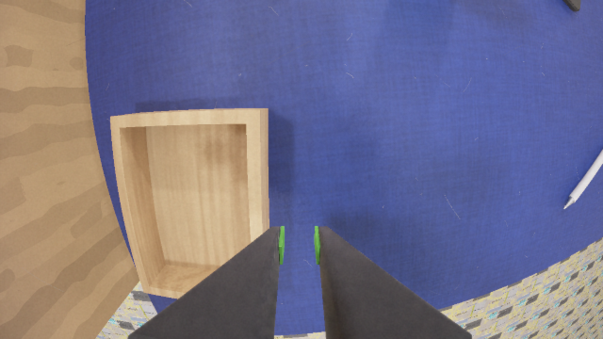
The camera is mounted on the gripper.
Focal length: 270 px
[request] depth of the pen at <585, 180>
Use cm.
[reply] 17.5 cm
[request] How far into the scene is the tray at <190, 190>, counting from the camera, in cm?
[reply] 17.9 cm
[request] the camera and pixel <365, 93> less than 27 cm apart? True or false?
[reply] True
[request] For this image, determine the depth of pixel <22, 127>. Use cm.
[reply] 16.1 cm
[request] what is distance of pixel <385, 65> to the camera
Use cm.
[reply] 16.2 cm
